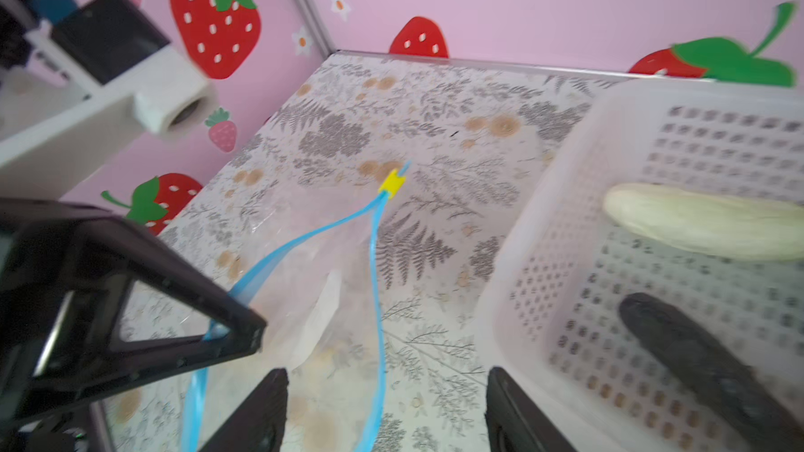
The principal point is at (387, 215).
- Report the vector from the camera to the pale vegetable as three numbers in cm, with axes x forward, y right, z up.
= 22.8, 25.7, -0.9
